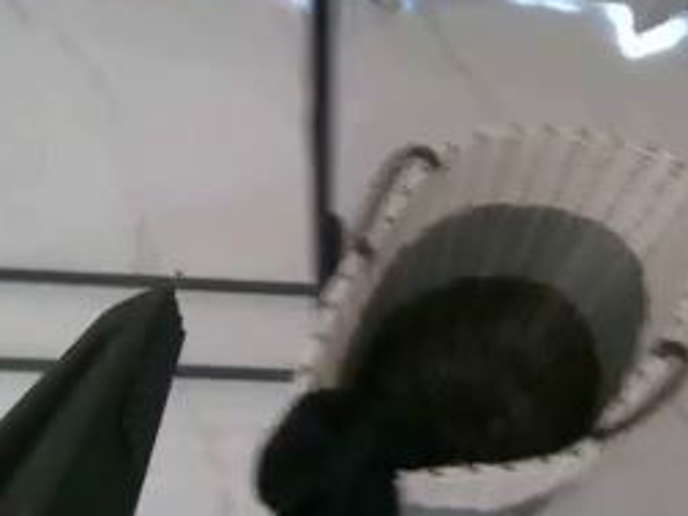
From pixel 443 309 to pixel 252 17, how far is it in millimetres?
709

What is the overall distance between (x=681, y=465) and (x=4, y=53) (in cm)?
127.9

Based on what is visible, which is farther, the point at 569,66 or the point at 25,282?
the point at 569,66

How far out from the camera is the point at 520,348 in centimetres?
124.4

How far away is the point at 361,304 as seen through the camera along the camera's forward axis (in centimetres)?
94.5

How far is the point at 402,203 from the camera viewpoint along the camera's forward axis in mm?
896

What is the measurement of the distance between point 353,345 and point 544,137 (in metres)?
0.32

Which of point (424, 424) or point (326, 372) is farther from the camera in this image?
point (424, 424)

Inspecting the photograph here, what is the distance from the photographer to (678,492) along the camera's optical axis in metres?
1.22

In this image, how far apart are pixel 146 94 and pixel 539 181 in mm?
771

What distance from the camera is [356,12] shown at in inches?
64.56

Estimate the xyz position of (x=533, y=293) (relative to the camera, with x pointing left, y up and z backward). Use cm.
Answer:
(-26.6, -5.0, -121.2)

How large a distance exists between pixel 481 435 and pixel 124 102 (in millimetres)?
806

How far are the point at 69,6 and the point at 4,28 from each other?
0.376ft

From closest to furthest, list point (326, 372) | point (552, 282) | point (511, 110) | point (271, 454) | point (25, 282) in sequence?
point (271, 454) < point (326, 372) < point (552, 282) < point (25, 282) < point (511, 110)

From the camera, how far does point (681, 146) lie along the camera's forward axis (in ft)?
5.02

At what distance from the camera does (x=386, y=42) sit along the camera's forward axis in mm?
1617

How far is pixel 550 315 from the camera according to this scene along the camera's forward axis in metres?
1.21

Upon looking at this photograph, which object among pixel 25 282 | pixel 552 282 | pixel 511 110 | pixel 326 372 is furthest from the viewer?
pixel 511 110

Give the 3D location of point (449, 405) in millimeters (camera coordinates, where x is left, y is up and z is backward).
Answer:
(-154, -214, -1260)

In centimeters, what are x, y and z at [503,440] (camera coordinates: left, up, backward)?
(-22.7, -25.9, -121.9)

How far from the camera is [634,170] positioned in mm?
996

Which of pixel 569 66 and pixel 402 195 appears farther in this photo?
pixel 569 66
